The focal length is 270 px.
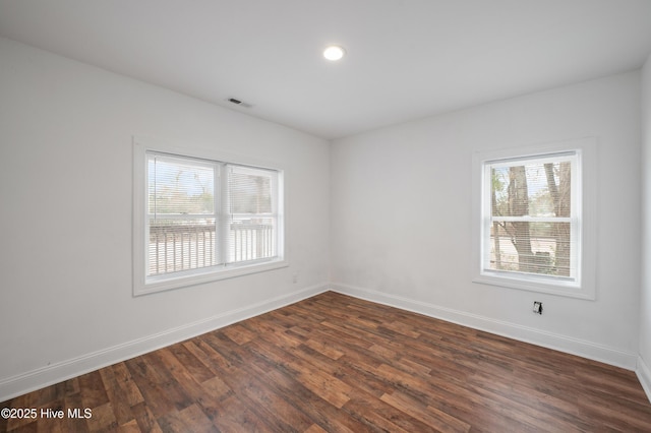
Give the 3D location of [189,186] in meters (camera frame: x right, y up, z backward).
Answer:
(-1.57, 0.35, -3.08)

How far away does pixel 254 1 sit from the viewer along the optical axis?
65.0 inches

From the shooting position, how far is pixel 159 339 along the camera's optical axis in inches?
106

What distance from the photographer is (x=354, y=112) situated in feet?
11.3

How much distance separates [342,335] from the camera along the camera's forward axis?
297 cm

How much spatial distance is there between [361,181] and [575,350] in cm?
316

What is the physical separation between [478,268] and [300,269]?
8.10 ft

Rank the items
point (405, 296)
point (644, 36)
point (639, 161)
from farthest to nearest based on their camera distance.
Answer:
point (405, 296)
point (639, 161)
point (644, 36)

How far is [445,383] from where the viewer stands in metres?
2.14

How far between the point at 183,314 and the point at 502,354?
330 centimetres

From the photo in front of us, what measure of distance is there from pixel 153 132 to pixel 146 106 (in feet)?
0.84

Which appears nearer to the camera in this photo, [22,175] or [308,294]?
[22,175]

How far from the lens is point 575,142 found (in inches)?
103

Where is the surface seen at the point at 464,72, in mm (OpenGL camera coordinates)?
(1276, 1323, -2455)

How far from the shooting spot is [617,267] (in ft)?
7.99

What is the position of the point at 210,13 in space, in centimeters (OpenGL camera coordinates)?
(-76, 133, -176)

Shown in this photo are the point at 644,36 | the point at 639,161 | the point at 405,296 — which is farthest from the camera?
the point at 405,296

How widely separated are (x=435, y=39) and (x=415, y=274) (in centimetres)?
278

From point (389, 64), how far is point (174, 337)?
11.2 ft

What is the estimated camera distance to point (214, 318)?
10.3ft

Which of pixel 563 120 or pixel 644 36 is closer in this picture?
pixel 644 36

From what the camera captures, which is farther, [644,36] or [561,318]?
[561,318]

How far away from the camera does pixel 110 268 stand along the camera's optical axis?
244 cm
